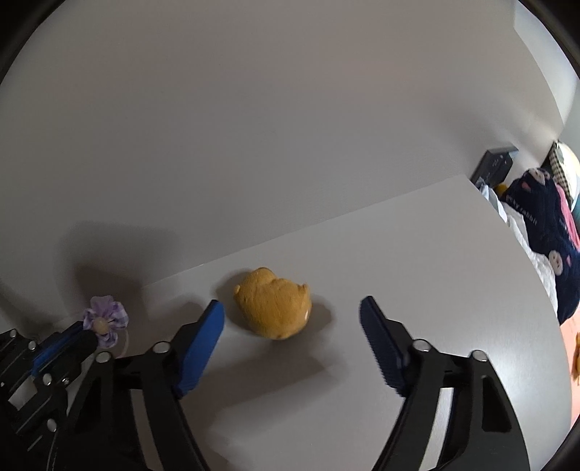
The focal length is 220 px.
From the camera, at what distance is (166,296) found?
0.482ft

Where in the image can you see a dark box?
(494, 165)

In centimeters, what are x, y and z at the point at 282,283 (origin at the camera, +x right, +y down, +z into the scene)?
(-0.5, 2.2, 12.2)

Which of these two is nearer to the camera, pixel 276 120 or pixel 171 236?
pixel 276 120

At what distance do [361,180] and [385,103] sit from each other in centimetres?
6.4

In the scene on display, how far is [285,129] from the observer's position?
4.10 inches

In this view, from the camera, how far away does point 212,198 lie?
121 millimetres

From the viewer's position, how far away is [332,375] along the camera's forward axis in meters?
0.117

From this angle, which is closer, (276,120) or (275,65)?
(275,65)

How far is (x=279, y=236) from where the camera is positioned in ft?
0.568

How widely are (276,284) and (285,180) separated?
63 millimetres

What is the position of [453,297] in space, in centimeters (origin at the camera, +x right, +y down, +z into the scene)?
(12.7, 4.1, 13.7)

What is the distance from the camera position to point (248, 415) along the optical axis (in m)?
0.104

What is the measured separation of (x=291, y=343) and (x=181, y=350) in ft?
0.251

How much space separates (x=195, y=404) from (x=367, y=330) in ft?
0.382

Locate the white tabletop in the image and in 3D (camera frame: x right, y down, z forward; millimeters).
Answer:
(435,272), at (114, 22, 150)

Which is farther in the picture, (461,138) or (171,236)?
(461,138)

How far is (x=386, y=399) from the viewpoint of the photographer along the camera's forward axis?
0.345 ft

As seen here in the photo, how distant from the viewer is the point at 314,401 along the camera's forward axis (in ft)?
0.357
